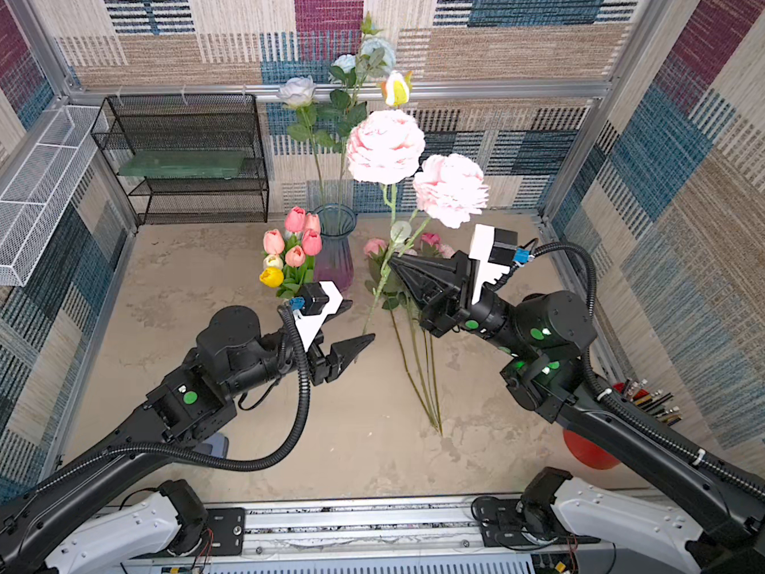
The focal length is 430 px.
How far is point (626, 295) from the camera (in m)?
0.97
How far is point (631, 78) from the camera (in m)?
0.93
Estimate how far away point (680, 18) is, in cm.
79.8
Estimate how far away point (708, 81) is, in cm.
73.8
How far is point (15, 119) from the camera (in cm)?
81.2
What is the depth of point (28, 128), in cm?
84.8
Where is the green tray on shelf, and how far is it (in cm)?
(161, 163), 99.4 cm
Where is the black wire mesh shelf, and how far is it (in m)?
(176, 157), 1.077 m
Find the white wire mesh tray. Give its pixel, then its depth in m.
(15, 236), 0.731 m
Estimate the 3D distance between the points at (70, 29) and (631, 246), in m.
1.25
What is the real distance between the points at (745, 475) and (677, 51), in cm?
74.4
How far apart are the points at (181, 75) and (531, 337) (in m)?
0.85
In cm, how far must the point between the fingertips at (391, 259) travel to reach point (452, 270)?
7.5
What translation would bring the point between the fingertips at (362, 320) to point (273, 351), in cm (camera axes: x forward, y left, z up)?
-7.2, 11.8, -2.9
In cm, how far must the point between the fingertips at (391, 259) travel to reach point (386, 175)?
14.6
